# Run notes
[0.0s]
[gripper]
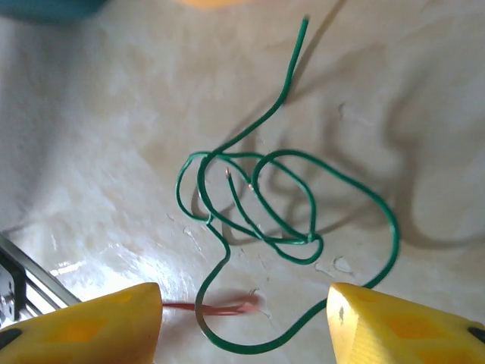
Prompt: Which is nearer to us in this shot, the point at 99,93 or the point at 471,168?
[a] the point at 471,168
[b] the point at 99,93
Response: a

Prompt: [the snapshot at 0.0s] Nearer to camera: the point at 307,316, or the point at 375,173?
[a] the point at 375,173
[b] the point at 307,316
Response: a

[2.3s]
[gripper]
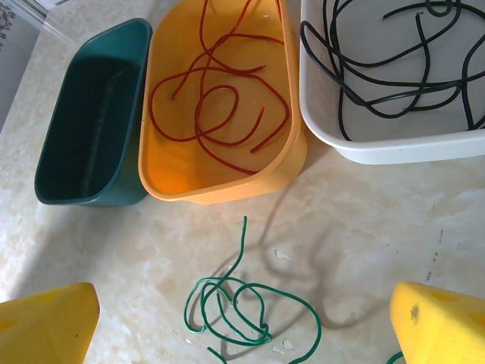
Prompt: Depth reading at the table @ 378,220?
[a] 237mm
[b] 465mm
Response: a

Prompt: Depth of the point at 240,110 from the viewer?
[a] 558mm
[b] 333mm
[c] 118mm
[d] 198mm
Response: b

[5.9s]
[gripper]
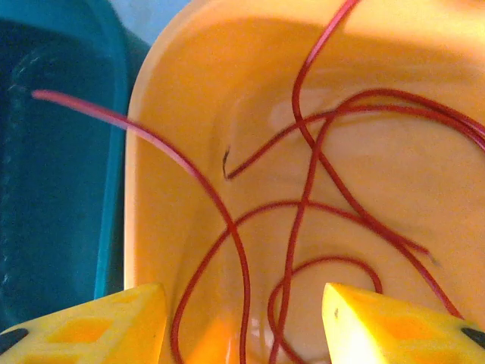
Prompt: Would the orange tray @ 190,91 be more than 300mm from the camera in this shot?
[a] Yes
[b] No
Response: b

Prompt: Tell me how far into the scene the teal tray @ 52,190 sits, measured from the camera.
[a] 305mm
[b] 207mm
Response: b

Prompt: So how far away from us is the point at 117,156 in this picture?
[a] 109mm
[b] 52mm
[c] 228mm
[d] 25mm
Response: a

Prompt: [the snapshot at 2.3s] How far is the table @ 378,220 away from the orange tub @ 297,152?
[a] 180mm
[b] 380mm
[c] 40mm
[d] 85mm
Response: d

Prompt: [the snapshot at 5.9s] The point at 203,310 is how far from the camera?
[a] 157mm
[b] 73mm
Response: a

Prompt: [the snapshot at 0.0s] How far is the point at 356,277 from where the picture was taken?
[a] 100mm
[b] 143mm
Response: b

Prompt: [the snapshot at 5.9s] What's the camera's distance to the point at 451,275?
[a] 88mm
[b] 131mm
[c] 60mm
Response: b

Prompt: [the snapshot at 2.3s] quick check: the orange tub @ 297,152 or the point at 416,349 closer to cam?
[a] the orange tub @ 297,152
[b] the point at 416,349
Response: b

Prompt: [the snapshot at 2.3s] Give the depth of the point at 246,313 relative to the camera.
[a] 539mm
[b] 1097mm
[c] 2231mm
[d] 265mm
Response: d

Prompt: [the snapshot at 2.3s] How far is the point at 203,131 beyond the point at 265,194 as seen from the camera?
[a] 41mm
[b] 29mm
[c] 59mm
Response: c

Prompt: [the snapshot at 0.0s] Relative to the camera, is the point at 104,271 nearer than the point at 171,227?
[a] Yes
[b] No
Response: b

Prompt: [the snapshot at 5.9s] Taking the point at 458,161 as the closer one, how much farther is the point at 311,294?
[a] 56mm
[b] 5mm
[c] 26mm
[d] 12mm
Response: c

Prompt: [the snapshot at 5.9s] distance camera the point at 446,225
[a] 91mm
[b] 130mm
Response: b

